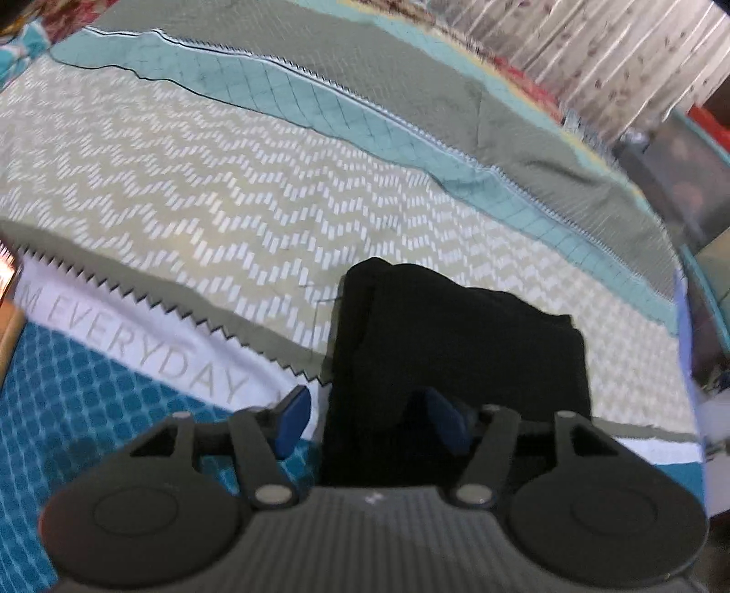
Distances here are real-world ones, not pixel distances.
<question>Distance, point (335, 53) to point (205, 299)?</question>
<answer>39.7 centimetres</answer>
<question>How far is point (169, 221) from where the picture was taken?</question>
<answer>19.0 centimetres</answer>
<question>Work out which of point (335, 53) and point (205, 299) is closer to the camera.</question>
<answer>point (205, 299)</answer>
<question>i need the depth for point (583, 477)</question>
<answer>5.8 centimetres</answer>
<question>Where along the depth axis is point (103, 176), counting from the camera?</question>
<answer>18.1 centimetres</answer>
<question>what depth is point (471, 119) at</question>
<answer>44.6 centimetres</answer>
<question>Point (583, 477) from point (471, 119), distance?</question>
<answer>52.2 centimetres</answer>
